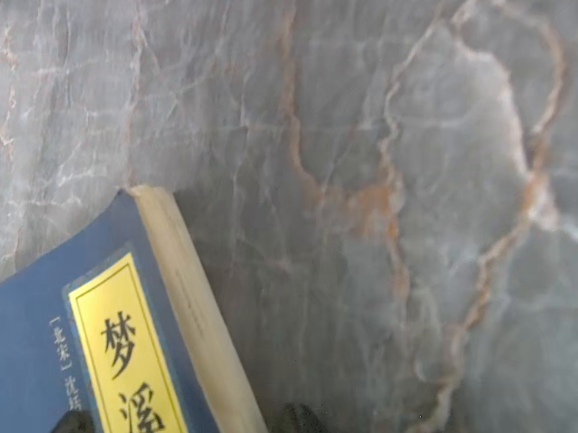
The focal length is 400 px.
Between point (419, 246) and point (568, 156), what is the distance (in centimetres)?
2.7

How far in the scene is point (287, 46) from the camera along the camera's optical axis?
97mm

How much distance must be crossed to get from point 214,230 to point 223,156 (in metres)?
0.019

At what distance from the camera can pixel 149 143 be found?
0.111 meters

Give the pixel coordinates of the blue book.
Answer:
(5, 365)

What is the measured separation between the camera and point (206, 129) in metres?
0.105

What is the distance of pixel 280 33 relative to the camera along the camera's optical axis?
97 mm

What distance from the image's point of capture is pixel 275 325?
3.96 inches

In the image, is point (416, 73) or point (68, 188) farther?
point (68, 188)

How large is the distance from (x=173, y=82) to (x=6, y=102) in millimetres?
82

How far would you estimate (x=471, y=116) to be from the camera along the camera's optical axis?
8.6 cm

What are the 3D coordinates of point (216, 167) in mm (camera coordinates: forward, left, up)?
(104, 20, 12)

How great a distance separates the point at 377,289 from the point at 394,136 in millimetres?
31

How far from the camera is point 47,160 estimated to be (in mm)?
126

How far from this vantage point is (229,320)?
0.105 meters

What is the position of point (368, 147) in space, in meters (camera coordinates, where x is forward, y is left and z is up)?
(0.092, -0.016, 0.014)

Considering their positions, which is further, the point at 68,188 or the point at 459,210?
the point at 68,188
